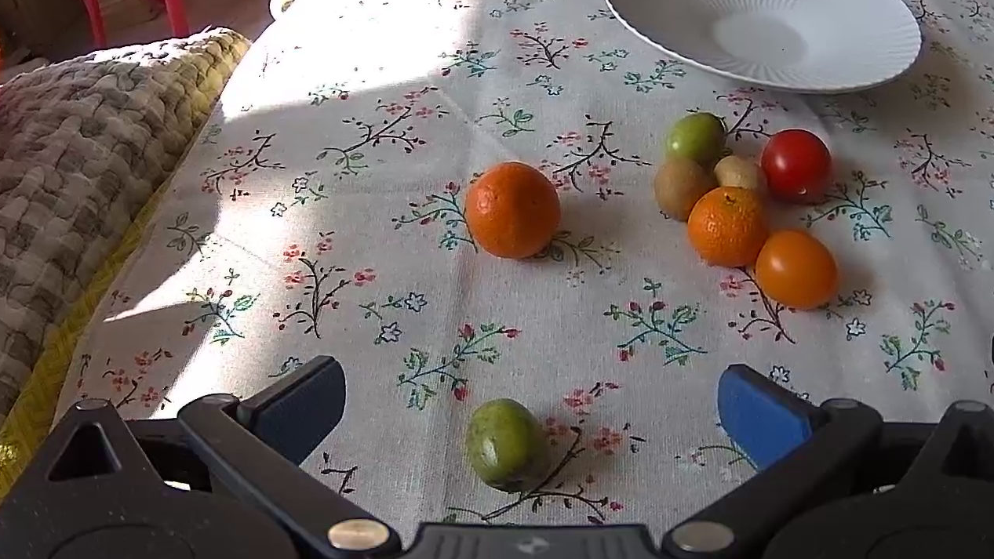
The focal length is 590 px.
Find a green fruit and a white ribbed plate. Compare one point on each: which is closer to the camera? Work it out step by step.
Green fruit: pixel (504, 436), depth ≈ 18.4 cm
White ribbed plate: pixel (770, 11), depth ≈ 37.3 cm
Compare the depths: 18.4 < 37.3
Closer: green fruit
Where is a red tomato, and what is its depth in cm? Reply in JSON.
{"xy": [795, 160], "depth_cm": 25.5}
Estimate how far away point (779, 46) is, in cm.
35.0
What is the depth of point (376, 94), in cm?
34.9
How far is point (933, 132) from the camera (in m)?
0.299
